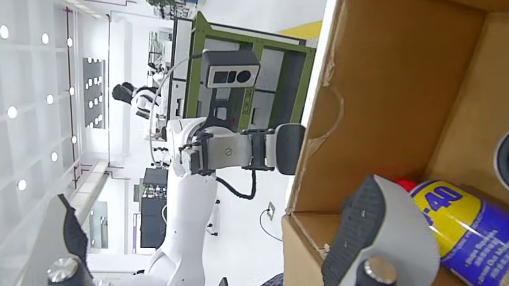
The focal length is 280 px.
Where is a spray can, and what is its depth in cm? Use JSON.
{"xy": [473, 237], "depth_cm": 19.0}
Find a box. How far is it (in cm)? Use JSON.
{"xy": [380, 58], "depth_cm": 23.3}
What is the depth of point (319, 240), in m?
0.255
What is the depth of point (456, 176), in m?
0.260
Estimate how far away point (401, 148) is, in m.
0.272
